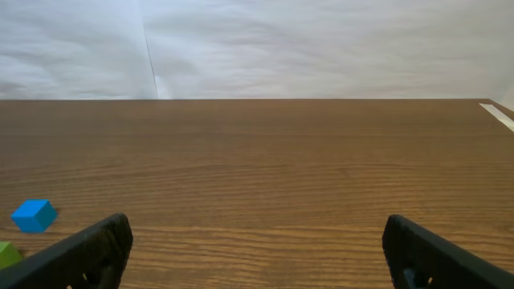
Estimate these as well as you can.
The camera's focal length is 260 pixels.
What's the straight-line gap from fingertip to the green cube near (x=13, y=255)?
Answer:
303 millimetres in a straight line.
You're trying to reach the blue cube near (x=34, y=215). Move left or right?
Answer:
I'd say left.
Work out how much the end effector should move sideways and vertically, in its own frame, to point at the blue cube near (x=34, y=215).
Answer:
It's 254 millimetres to the left and 135 millimetres down in the gripper's frame.
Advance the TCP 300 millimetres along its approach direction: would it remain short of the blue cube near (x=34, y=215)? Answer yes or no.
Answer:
No
